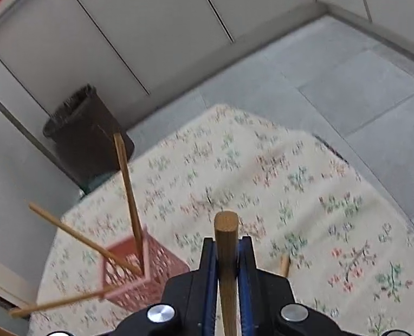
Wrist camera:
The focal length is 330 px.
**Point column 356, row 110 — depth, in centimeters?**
83.7 cm

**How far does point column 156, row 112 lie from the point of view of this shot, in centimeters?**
141.3 cm

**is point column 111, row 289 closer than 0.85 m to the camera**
yes

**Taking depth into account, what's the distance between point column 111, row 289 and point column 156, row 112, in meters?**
1.129 m

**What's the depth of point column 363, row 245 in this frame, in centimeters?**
33.5 cm

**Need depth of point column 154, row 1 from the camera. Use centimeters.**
111.7 cm

